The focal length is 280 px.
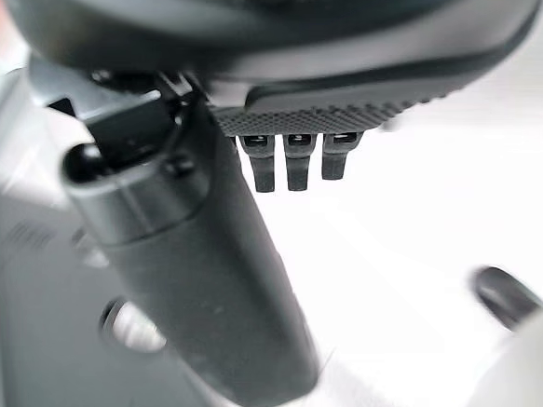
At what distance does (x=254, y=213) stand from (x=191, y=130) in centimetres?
3.1

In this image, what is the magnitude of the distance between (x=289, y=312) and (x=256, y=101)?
72 millimetres

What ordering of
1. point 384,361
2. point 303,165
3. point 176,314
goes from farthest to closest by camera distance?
1. point 384,361
2. point 303,165
3. point 176,314

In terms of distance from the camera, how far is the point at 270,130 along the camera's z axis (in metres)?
0.091

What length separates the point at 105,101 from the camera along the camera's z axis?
0.166ft

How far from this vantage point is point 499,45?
55 millimetres

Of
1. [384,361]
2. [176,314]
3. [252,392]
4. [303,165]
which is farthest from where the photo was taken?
[384,361]

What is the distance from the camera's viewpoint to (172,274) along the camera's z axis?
0.070 meters

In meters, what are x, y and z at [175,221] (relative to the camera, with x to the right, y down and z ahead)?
(-0.021, 0.004, 0.062)

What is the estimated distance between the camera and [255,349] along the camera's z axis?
0.315ft

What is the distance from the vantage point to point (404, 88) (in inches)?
2.45

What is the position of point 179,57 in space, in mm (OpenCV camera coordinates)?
(-16, -25, 49)

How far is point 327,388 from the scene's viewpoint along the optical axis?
1.814 ft

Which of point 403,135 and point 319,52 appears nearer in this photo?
point 319,52

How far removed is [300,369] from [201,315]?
0.059 metres

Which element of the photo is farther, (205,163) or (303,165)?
(303,165)

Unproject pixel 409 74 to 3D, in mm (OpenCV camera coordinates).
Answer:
(27, -26, 57)

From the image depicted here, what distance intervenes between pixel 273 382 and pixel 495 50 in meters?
0.123

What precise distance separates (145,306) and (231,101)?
59 mm

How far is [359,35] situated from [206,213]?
4.5 cm

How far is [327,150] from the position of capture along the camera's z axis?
0.144m

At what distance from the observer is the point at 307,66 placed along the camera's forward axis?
0.054m
